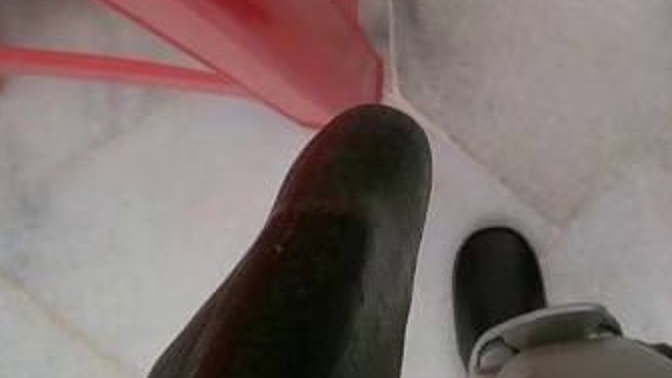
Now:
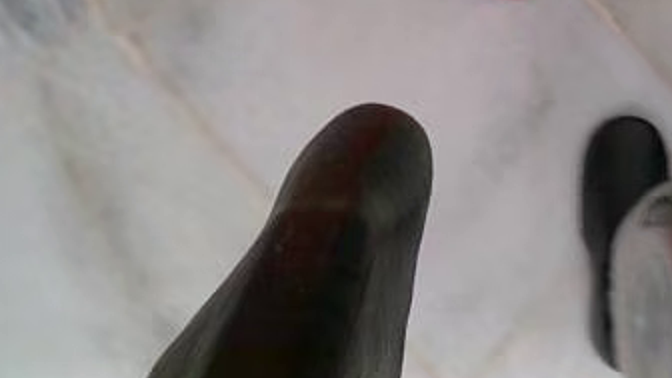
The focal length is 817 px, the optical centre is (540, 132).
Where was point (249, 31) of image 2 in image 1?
[87, 209]
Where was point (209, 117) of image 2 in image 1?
[56, 302]
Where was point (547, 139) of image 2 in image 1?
hidden
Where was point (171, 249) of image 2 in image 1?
out of view
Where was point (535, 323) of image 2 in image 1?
out of view
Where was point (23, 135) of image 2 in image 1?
out of view
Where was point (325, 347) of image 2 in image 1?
on the gripper
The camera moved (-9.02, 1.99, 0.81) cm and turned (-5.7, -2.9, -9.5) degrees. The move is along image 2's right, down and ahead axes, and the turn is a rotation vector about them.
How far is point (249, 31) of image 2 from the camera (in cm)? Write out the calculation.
In image 1: (87, 209)
Lens distortion: small
Corrected for the turn = (87, 209) rotated by (5.7, 2.9, 9.5) degrees = (140, 57)
Shift in x = 140 − 249 = -109 px
Pixels from centre = 140 − 540 = -400 px
Depth = (focal length × move right − pixels from centre × move ahead) / shift = (817 × (-9.02) − (-400) × 0.81) / (-109) = (-7369.34 − (-324)) / (-109) = -7045.34 / (-109) = 64.6 cm
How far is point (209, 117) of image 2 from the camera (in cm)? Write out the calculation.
In image 1: (56, 302)
Lens distortion: small
Corrected for the turn = (56, 302) rotated by (5.7, 2.9, 9.5) degrees = (101, 140)
Shift in x = 101 − 209 = -108 px
Pixels from centre = 101 − 540 = -439 px
Depth = (focal length × move right − pixels from centre × move ahead) / shift = (817 × (-9.02) − (-439) × 0.81) / (-108) = (-7369.34 − (-355.59)) / (-108) = -7013.75 / (-108) = 64.9 cm
